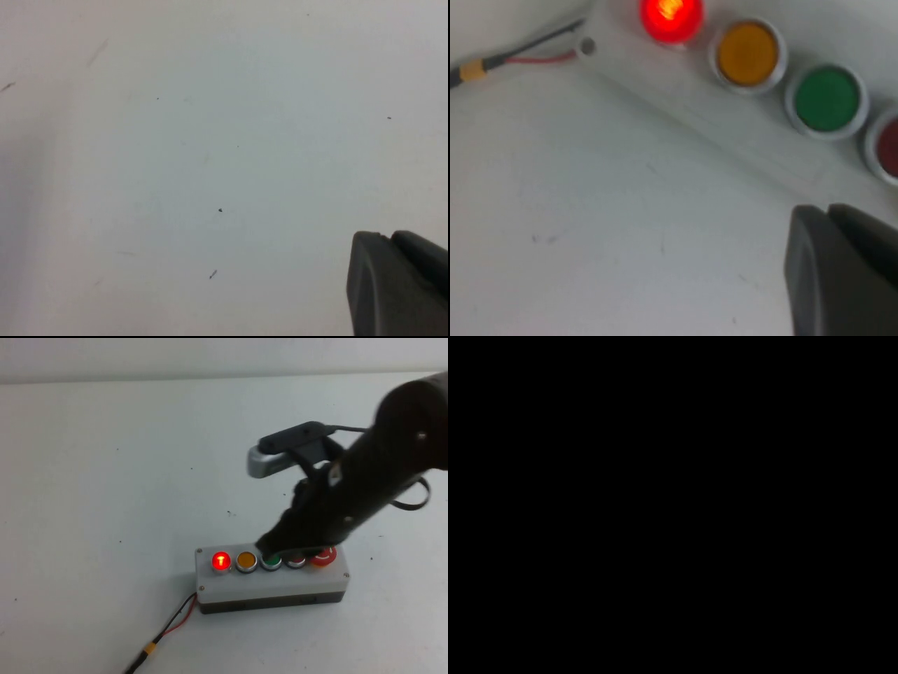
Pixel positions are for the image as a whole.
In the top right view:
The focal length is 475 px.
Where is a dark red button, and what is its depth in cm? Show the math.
Pixel: (887, 147)
Opposite edges: (887, 125), (887, 172)
Apparent span = 172 - 125 = 47 px
True span ≈ 1.8 cm
Distance from the camera = focal length × true span / apparent span = 475 × 1.8 / 47 = 18.2 cm
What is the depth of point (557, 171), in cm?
29.4
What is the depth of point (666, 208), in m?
0.282
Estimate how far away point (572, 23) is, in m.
0.286
